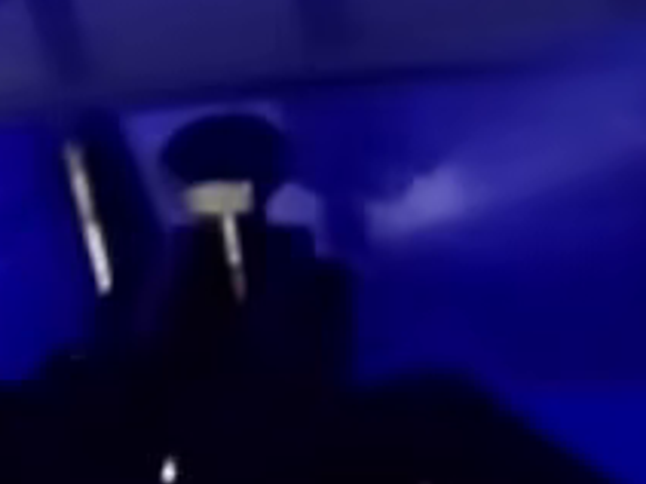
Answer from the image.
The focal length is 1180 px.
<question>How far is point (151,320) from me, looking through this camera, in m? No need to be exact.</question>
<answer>0.15 m.</answer>
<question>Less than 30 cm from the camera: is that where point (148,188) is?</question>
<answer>Yes.</answer>
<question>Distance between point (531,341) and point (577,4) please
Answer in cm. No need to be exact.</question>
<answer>11 cm.</answer>
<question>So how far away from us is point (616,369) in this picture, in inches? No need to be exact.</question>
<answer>8 in.</answer>
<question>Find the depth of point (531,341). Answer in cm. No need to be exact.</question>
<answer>20 cm.</answer>
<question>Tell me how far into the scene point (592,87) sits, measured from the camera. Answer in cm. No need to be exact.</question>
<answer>18 cm.</answer>
